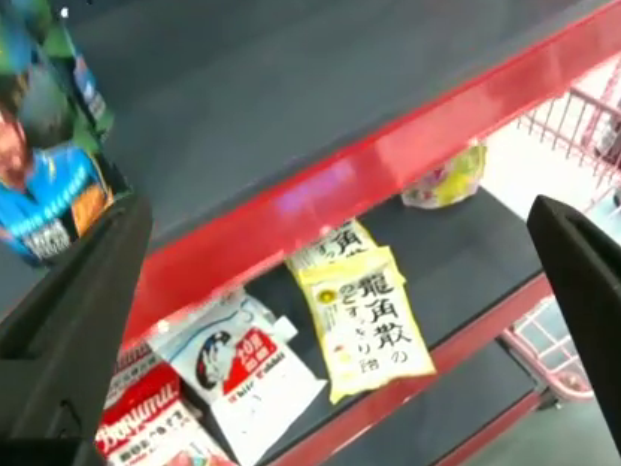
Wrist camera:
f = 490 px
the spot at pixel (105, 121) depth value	330 millimeters
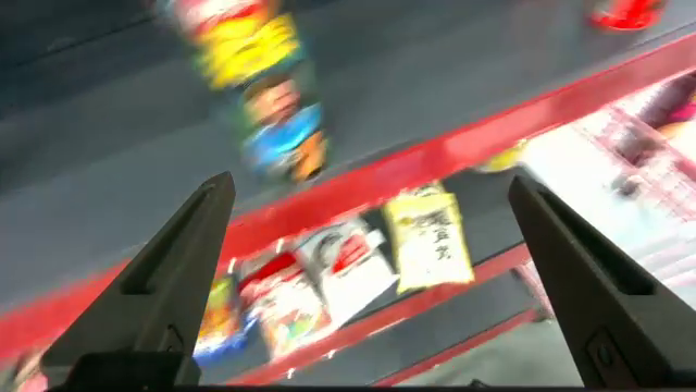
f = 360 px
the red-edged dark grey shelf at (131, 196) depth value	341 millimeters
